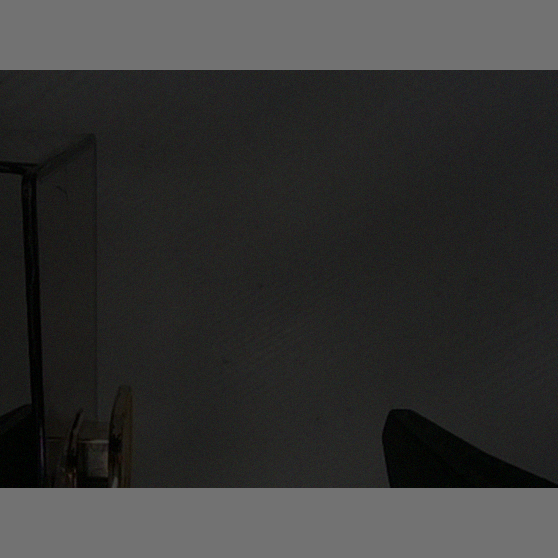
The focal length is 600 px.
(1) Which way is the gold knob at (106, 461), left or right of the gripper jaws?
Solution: left
